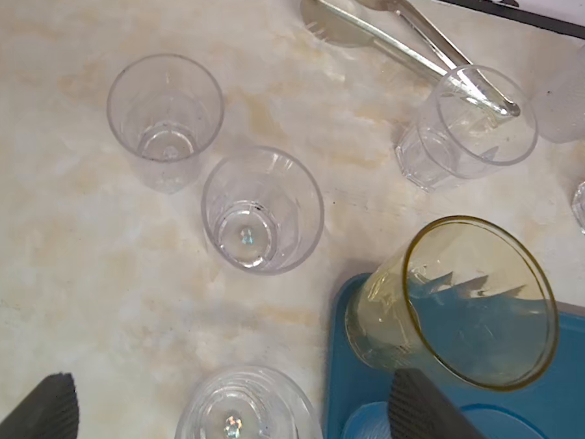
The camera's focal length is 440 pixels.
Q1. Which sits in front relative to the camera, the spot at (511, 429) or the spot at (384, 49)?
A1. spot at (511, 429)

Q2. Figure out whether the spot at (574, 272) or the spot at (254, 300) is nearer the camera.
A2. spot at (254, 300)

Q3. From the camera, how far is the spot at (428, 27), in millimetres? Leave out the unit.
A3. 444

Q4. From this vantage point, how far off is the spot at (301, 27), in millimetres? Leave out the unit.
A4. 447

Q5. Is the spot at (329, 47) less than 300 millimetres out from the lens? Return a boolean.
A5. false

